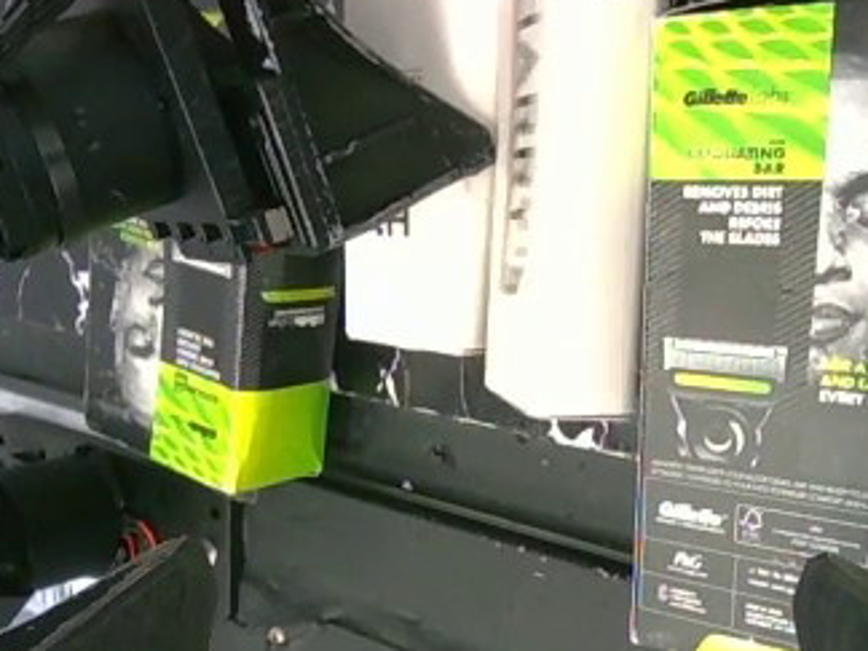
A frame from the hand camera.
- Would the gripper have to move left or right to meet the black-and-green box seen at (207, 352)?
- left
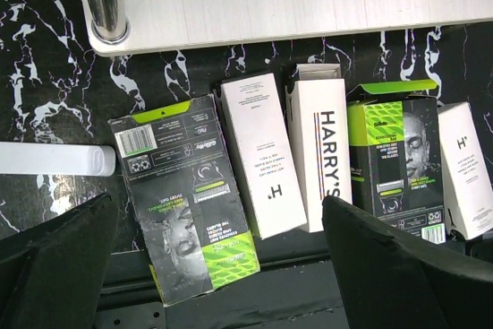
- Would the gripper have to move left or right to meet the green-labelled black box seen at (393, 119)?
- right
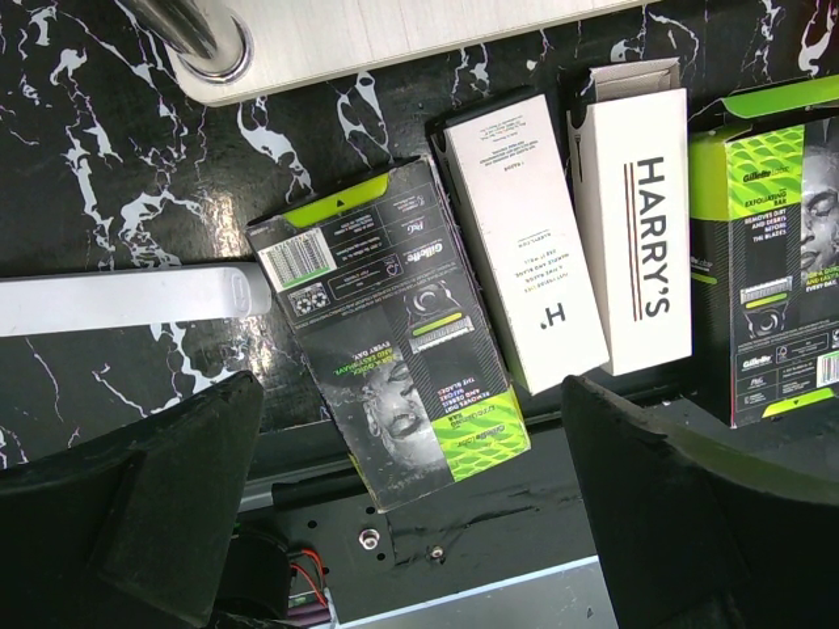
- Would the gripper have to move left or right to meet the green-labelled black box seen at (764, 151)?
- right
